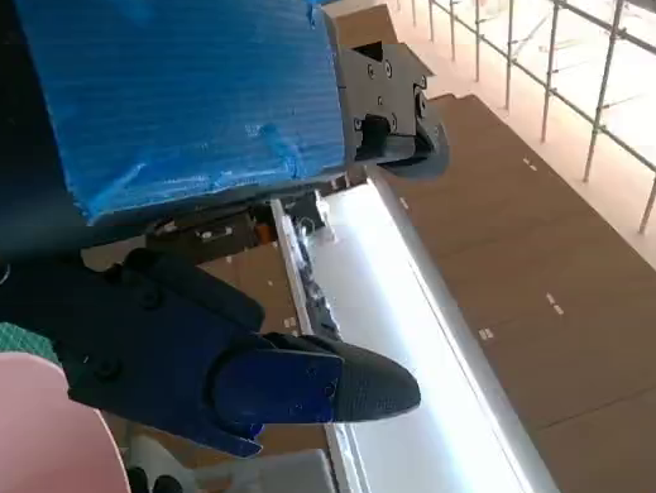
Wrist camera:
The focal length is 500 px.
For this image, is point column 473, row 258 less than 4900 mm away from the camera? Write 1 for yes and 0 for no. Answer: 1
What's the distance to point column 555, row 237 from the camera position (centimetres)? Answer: Approximately 228 cm.
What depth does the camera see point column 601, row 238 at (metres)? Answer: Maybe 2.21 m.
